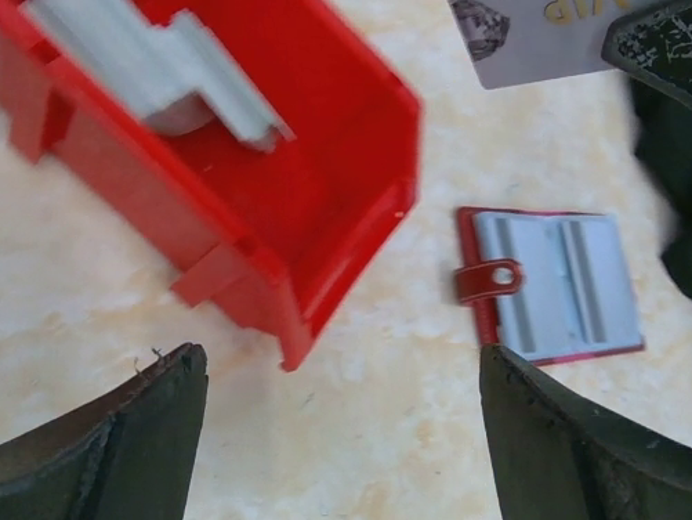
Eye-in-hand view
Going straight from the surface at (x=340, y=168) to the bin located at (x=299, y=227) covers 0.04 meters.
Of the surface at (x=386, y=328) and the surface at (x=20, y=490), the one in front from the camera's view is the surface at (x=20, y=490).
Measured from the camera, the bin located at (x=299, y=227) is 0.31 meters away.
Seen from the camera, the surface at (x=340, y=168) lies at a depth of 0.32 meters.
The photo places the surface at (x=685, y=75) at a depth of 0.17 meters.
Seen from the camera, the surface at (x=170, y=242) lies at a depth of 0.26 meters.
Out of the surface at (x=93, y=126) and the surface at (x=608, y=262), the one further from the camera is the surface at (x=608, y=262).
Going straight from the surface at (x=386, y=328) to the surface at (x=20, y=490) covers 0.27 meters.
